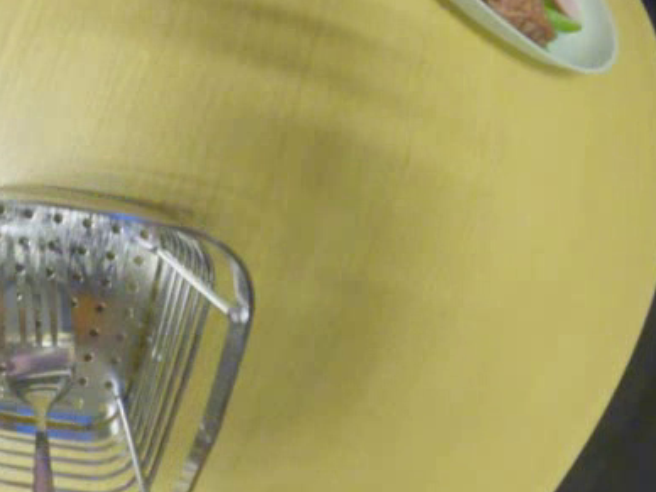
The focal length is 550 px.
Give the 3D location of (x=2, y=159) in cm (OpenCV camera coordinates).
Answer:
(-11.6, -4.3, 18.3)

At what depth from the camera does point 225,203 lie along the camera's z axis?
225mm

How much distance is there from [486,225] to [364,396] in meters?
0.122

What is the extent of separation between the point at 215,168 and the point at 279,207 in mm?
33

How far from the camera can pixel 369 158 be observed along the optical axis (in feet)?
0.839

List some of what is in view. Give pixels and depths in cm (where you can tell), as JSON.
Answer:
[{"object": "wire cutlery holder", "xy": [210, 398]}, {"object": "round wooden table", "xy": [61, 22], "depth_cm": 19.0}, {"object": "fork", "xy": [43, 477]}]

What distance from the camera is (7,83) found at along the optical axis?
0.182m

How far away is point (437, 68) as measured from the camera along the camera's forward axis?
27.2cm

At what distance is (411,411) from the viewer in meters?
0.287

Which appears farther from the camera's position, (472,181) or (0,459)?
(472,181)

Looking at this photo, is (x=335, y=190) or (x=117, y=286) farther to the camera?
(x=335, y=190)

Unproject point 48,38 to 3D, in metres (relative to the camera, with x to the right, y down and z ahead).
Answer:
(-0.094, -0.101, 0.188)

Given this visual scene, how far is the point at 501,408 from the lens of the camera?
322 millimetres

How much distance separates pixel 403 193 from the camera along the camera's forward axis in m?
0.266

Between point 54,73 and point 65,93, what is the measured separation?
0.035ft

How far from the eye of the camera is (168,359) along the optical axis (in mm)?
211

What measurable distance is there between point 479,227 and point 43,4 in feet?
0.754
